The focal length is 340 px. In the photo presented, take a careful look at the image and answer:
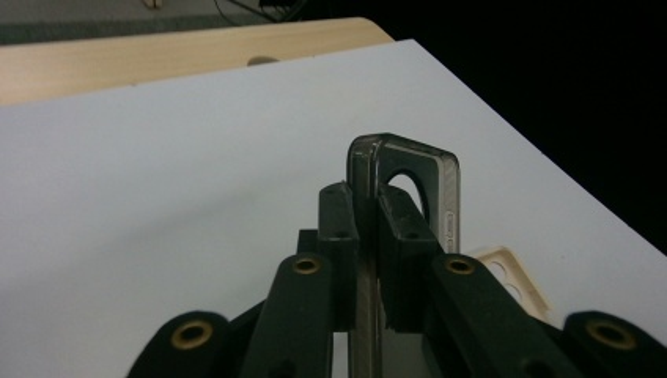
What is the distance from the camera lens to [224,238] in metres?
0.239

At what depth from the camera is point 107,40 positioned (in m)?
0.343

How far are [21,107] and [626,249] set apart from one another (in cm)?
56.7

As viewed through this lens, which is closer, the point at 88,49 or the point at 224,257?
the point at 224,257

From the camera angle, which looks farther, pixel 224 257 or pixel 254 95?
pixel 254 95

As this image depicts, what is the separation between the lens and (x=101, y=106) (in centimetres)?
27.1

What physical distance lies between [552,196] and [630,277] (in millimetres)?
104

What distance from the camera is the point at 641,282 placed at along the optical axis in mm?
336

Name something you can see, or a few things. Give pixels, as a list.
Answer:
- case (441, 185)

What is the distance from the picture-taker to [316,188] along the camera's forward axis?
291 millimetres

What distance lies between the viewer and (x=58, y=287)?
0.625 ft

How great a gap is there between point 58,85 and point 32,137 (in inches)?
3.21

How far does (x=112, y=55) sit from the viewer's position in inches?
13.06

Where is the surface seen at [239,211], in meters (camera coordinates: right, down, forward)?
(-0.070, 0.017, 0.256)

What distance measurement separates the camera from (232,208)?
25.5cm

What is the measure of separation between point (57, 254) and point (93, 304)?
4.0 cm

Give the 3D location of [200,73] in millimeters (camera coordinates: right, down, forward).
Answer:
(-139, -121, 356)

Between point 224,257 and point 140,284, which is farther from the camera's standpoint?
point 224,257
